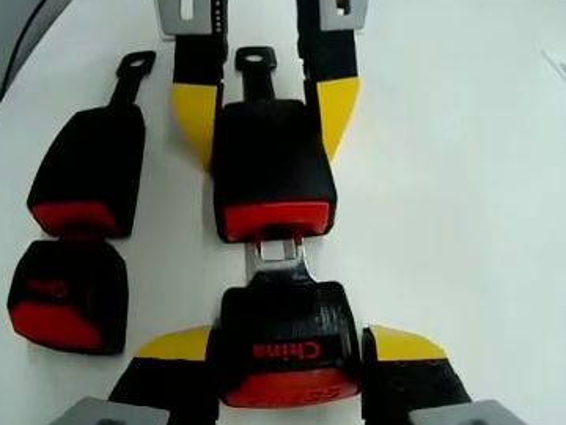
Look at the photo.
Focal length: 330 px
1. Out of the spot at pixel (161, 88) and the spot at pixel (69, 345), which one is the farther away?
The spot at pixel (161, 88) lies farther out.
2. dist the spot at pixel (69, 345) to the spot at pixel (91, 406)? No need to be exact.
I get 63 mm.
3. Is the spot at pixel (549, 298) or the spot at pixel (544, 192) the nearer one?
The spot at pixel (549, 298) is closer.
